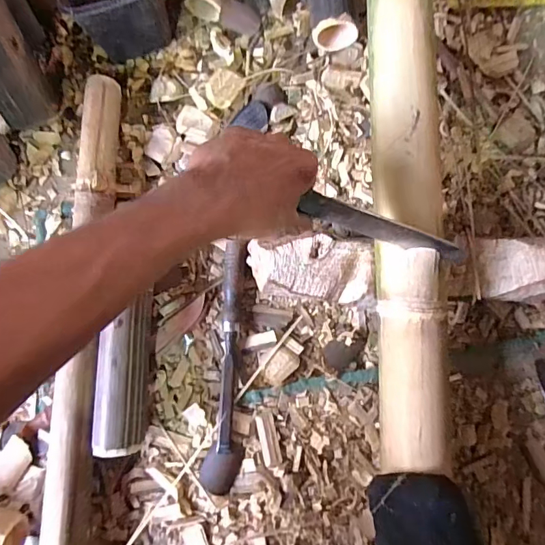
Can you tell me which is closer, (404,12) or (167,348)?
(404,12)

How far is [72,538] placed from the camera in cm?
47.2

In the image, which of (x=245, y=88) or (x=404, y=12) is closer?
(x=404, y=12)

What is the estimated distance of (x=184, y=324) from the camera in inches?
21.11

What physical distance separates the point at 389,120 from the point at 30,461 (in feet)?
1.827

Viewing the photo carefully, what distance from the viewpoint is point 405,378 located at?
1.449 ft

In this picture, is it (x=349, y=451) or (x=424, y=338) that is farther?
(x=349, y=451)

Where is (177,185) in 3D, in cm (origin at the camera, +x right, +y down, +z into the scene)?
(-6.6, -6.0, 29.6)

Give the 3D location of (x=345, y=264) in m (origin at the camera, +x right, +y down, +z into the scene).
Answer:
(0.081, -0.010, 0.496)

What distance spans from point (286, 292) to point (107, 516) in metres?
0.327

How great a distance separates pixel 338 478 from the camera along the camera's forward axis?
520 mm

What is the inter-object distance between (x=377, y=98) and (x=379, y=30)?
7.3 centimetres

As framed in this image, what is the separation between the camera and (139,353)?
0.485 meters

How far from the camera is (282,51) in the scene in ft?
1.834

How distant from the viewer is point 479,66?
54.8 centimetres

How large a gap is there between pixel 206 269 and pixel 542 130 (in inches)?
17.55

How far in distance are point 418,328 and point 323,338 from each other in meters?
0.130

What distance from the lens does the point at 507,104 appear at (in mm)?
547

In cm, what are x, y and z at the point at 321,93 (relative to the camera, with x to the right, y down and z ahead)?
(6.1, -22.8, 54.1)

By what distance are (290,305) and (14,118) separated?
419mm

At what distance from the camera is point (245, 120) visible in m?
0.541
